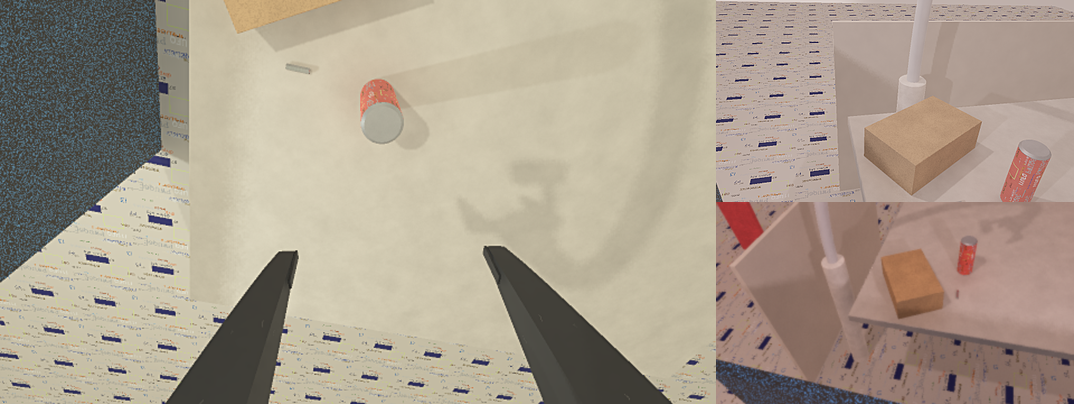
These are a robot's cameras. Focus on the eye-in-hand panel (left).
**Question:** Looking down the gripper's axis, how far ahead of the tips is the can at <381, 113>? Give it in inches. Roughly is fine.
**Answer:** I'd say 12 inches.

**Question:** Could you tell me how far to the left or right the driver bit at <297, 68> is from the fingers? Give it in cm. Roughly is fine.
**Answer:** Just about 10 centimetres left.

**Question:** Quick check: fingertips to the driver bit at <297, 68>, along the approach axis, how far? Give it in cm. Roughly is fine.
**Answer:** 42 centimetres forward.

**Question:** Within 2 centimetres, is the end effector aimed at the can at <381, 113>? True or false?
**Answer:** False

